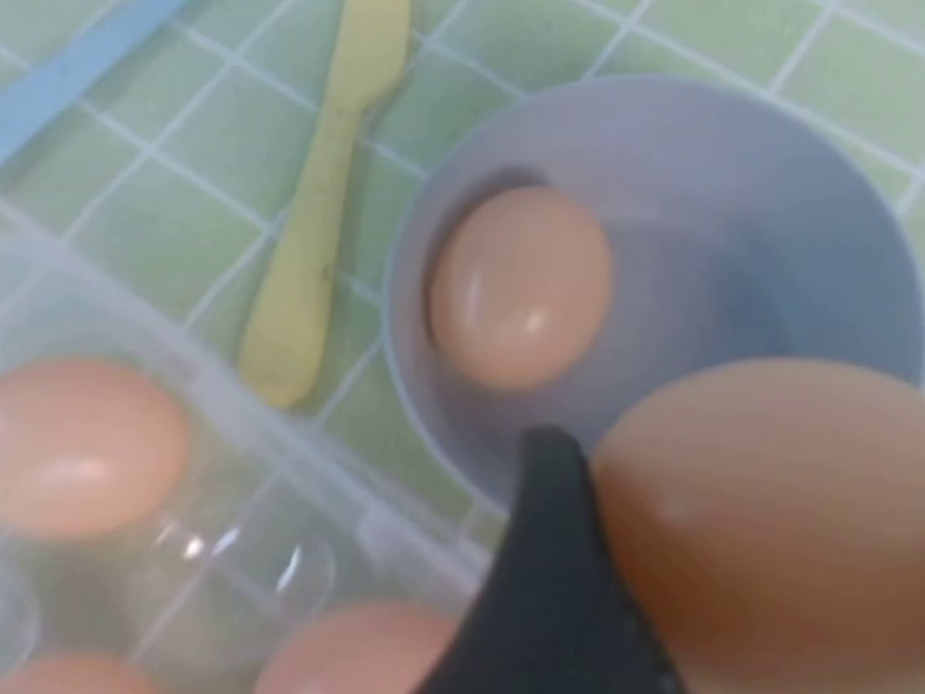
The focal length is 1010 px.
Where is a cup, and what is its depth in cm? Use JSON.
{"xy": [765, 233], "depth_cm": 26.5}
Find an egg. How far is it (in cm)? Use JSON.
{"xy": [781, 519], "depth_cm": 10.1}
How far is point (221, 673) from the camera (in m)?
0.25
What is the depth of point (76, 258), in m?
0.31
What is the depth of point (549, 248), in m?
0.25
